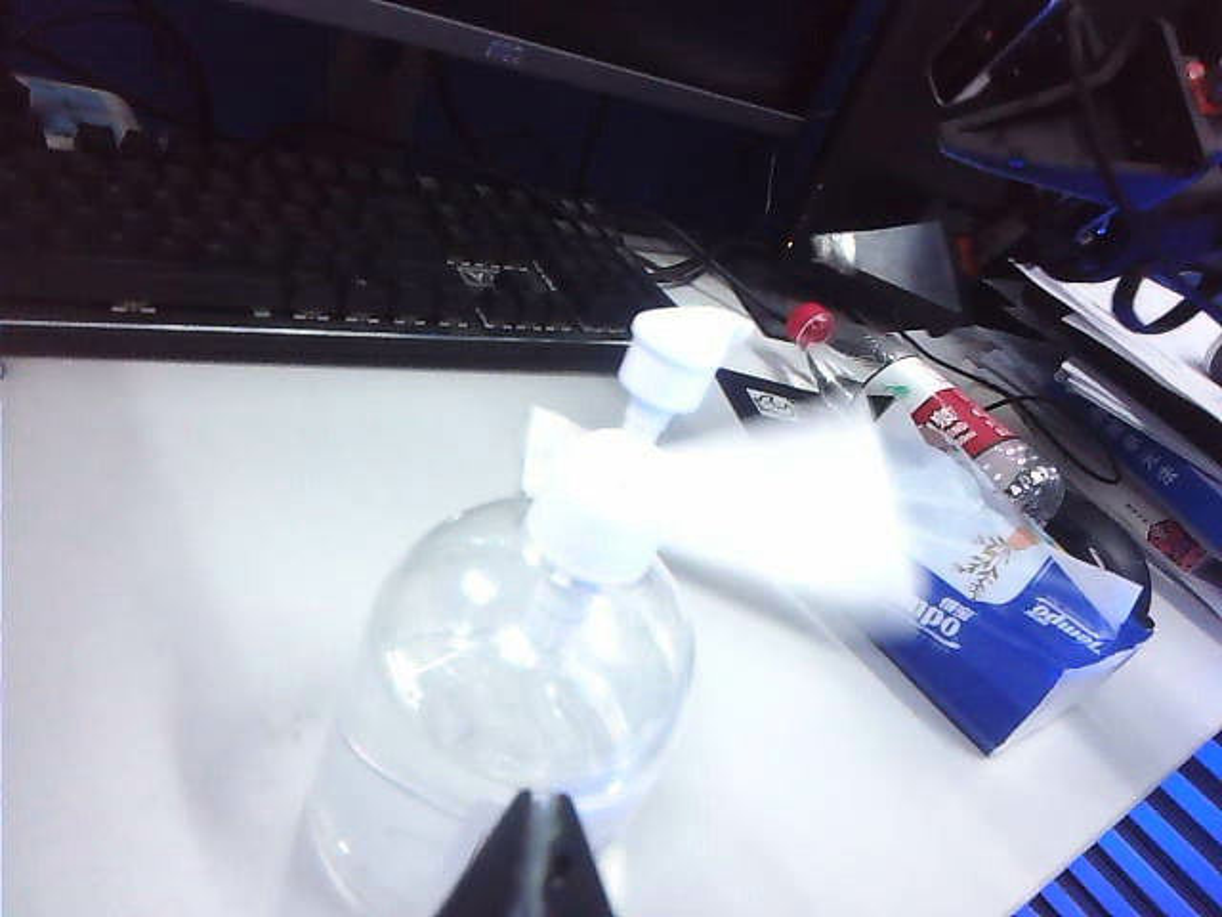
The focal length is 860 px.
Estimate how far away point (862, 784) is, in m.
0.32
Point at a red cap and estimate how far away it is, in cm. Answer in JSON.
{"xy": [812, 323], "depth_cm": 60.9}
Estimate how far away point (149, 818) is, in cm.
22.0
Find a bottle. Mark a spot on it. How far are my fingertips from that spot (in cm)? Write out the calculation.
Where the fingertips would meet: at (542, 808), depth ≈ 9.5 cm
Bottle: at (854, 362), depth ≈ 65.6 cm
Ahead = object depth − fingertip depth = 65.6 − 9.5 = 56.1 cm
Right of the fingertips ≈ 18.1 cm
Down from the fingertips ≈ -11.2 cm
Straight-line distance = √(ahead² + right² + down²) = √(56.1² + 18.1² + (-11.2)²) = 60.0 cm
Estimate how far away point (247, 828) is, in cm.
22.7
